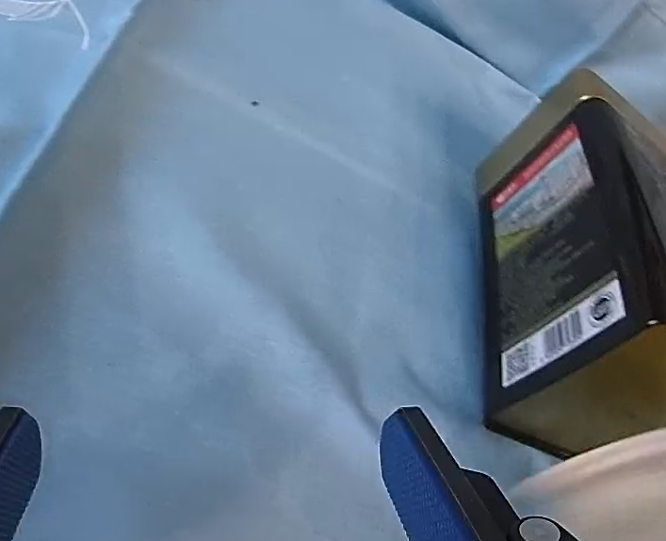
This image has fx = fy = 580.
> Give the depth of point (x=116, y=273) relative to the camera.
16.4 cm.
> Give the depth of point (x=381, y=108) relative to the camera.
28.7 cm.
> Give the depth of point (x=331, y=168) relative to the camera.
24.3 cm.
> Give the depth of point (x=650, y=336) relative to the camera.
16.3 cm.
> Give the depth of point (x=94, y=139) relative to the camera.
18.1 cm.
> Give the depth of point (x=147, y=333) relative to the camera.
16.1 cm.
